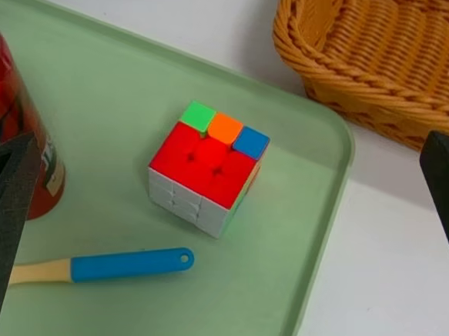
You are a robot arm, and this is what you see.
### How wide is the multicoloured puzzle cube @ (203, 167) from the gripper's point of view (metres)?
0.058 m

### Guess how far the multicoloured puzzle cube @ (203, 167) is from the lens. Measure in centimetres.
29.8 cm

